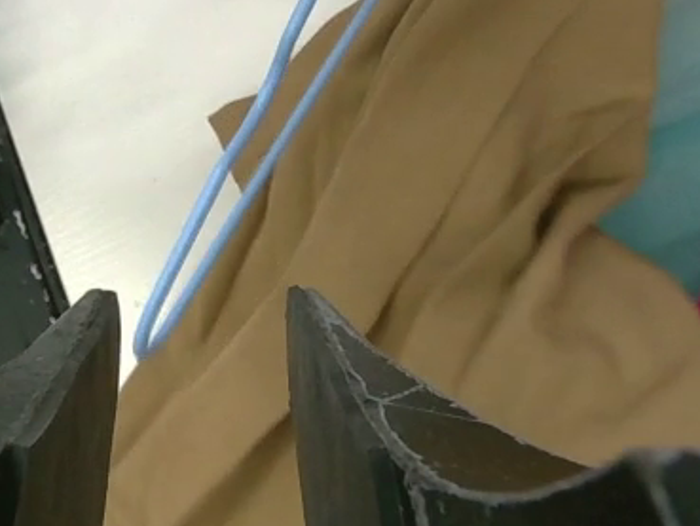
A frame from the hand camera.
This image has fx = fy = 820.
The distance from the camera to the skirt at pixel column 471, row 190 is 0.316 m.
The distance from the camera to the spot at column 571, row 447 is 0.266 m.
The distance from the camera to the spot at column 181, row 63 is 0.458 m.
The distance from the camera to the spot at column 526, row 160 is 0.323 m.
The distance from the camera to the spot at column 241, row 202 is 0.386 m.
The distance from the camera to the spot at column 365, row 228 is 0.328 m.
